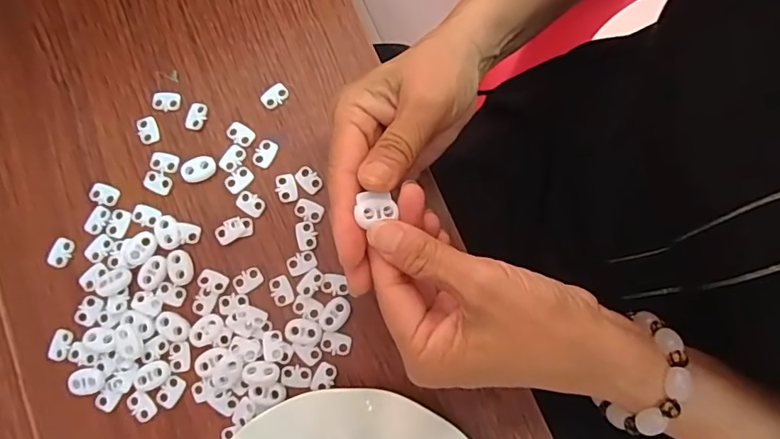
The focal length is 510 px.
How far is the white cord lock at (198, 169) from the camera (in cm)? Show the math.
Edge pixels: (180, 168), (217, 168)
True size ≈ 2.4 cm
Apparent size = 217 - 180 = 37 px
Depth = focal length * true size / apparent size = 510 * 2.4 / 37 = 33.1 cm
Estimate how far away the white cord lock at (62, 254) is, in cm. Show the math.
Edge pixels: (68, 239), (54, 267)
True size ≈ 2.1 cm
Apparent size = sqrt((68 - 54)^2 + (267 - 239)^2) = 31 px
Depth = focal length * true size / apparent size = 510 * 2.1 / 31 = 34.5 cm
